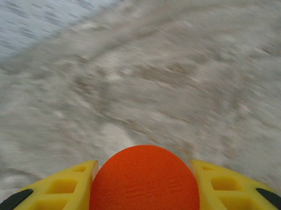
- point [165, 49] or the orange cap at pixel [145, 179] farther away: point [165, 49]
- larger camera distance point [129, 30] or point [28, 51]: point [28, 51]
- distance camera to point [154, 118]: 0.269 metres
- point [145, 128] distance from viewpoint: 0.271 metres
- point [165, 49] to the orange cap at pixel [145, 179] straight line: 0.261 metres
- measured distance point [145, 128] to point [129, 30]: 0.215 metres
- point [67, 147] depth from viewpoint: 0.338 metres
